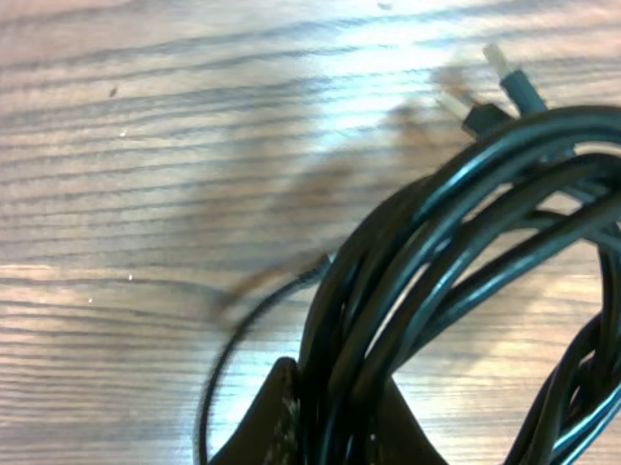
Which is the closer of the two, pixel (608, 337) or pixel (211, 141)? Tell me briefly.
pixel (608, 337)
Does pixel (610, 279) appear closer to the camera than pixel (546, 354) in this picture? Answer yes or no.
Yes.
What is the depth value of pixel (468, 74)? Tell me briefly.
Somewhere near 6.7 in.
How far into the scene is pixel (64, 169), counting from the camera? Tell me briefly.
About 6.8 in.
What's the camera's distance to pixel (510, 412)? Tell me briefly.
8.1 in.
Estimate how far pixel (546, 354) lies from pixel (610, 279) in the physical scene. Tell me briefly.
About 4.2 in apart.
